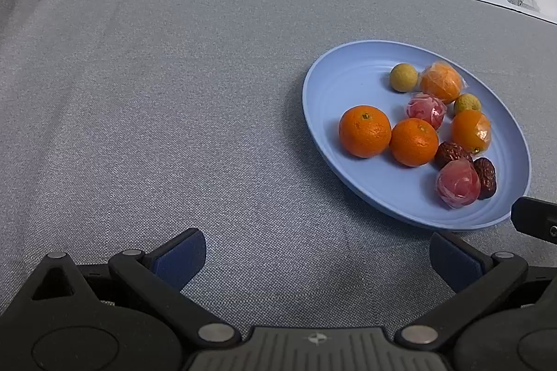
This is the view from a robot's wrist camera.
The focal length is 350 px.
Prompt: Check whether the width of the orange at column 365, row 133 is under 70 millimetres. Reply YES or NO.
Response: YES.

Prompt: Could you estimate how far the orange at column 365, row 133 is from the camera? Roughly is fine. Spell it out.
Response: Two hundred thirty-four millimetres.

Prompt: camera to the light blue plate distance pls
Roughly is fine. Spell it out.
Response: Three hundred three millimetres.

